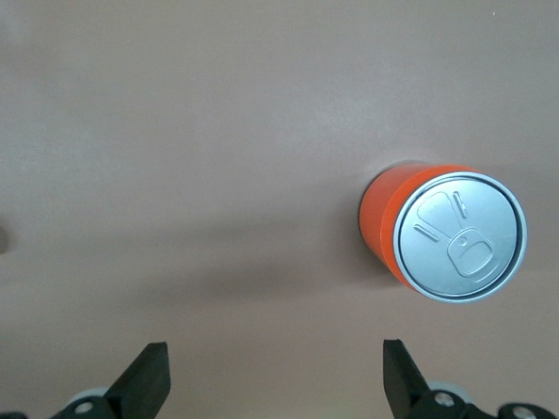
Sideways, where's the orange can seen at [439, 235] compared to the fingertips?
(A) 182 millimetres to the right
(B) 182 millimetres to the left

A

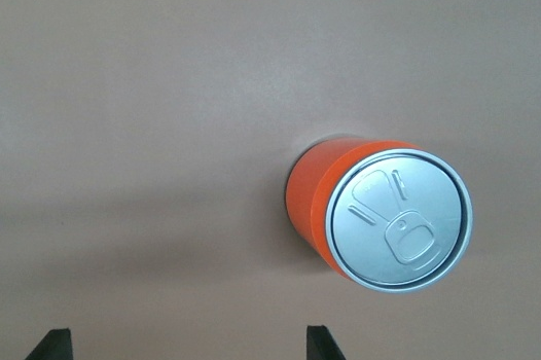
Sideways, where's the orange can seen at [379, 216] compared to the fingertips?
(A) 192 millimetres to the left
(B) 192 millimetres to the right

B

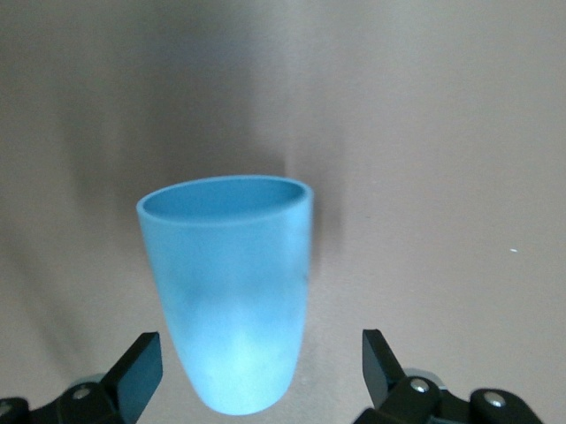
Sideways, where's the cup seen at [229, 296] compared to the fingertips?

11 millimetres to the left

